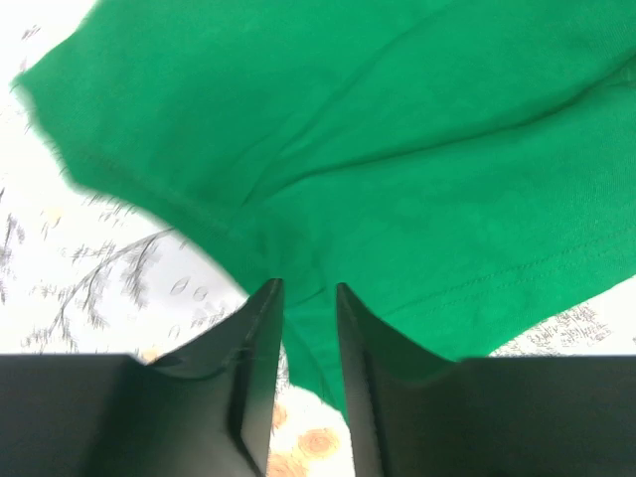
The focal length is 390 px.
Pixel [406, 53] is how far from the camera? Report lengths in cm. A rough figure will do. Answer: Close to 15 cm.
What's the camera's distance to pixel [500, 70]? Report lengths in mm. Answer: Estimated at 155 mm.
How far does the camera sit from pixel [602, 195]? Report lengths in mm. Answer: Approximately 168 mm.
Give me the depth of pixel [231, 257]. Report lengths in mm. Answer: That's 191 mm.
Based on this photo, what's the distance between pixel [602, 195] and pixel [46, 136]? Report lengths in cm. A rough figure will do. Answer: I'd say 24 cm.
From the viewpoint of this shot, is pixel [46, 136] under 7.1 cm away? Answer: no
